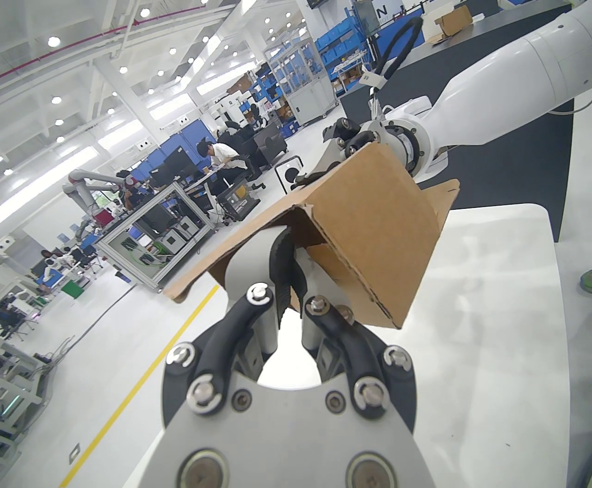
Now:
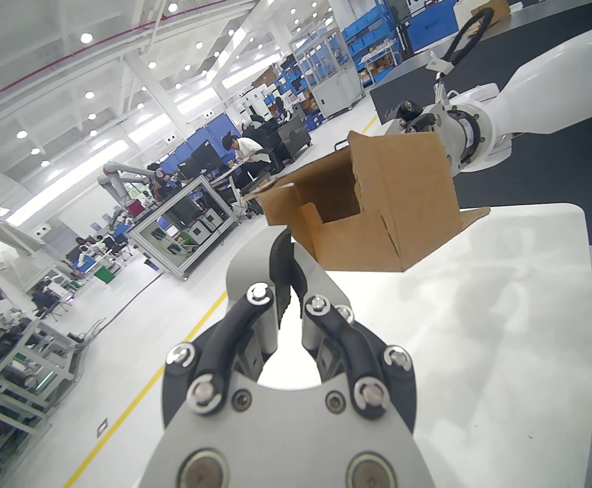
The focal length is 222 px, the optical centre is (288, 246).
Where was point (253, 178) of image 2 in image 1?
[229, 185]
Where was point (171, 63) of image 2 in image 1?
[144, 68]
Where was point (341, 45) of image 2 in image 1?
[314, 55]
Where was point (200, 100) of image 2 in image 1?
[175, 106]
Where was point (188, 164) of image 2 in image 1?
[160, 170]
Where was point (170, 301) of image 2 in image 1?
[144, 314]
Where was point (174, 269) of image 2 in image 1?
[147, 280]
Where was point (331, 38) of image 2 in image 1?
[304, 48]
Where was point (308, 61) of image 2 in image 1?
[282, 70]
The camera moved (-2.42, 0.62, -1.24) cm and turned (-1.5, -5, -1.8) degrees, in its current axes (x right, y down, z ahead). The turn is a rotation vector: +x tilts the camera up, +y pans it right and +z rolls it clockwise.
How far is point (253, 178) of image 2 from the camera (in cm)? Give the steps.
In image 1: (229, 185)
Lens distortion: small
Without the rotation = (229, 185) rotated by (1.5, 5, 1.8) degrees = (251, 178)
Parallax in x = 251 - 253 = -2 px, too small to triangulate
Depth ≈ 314.4 cm
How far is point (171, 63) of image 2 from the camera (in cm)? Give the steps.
In image 1: (144, 68)
Lens distortion: too large to triangulate
Depth ≈ 647.0 cm
